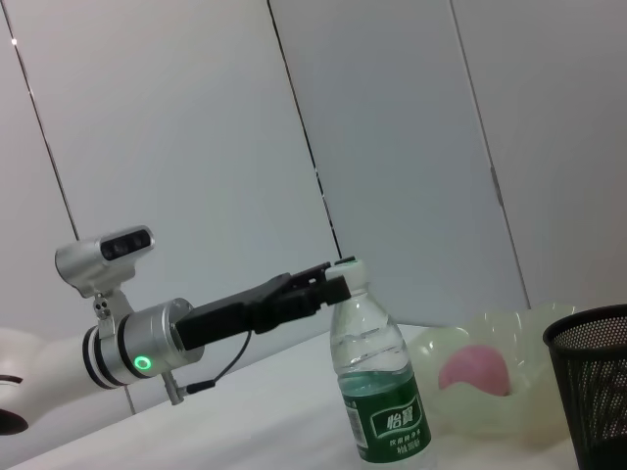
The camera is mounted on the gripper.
<question>camera to the pink peach near [475, 370] longer than camera to the bottle near [377, 376]?</question>
<answer>Yep.</answer>
<question>What is the distance between the camera and the point at [527, 177], in mm? Leave out the unit.</question>
<answer>649</answer>
<question>What's the range from the camera to the point at [16, 276], in mm? Leave out the unit.</question>
<answer>839</answer>
<question>Estimate depth: the point at [21, 309]. In mm, please. Leave out the unit.</question>
<answer>841</answer>
<question>What's the range from the camera to the point at [289, 239], in mm? Leave out the unit.</question>
<answer>1011</answer>
